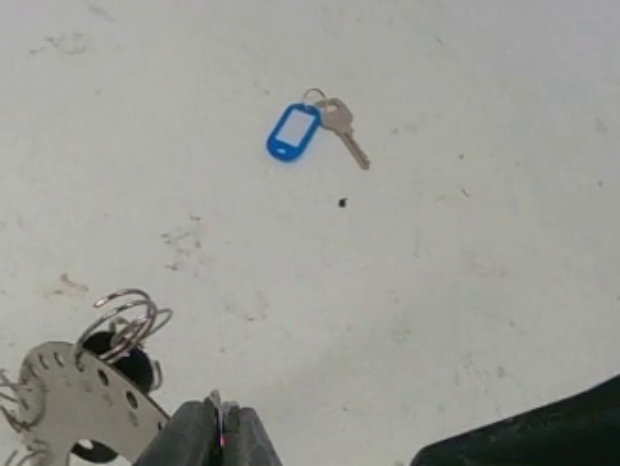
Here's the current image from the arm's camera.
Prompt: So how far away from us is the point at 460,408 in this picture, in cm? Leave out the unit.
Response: 43.6

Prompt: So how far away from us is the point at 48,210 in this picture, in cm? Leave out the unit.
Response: 41.2

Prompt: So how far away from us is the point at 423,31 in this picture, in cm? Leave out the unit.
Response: 59.7

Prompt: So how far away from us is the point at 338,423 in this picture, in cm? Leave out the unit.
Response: 40.4

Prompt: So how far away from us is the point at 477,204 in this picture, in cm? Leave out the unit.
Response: 52.3

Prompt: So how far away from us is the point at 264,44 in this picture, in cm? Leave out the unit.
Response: 53.4

